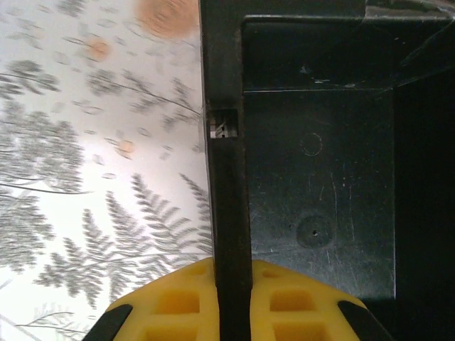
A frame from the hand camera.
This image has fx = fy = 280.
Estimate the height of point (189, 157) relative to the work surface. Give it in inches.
About 0.0 in.

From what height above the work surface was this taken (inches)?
About 7.0 in.

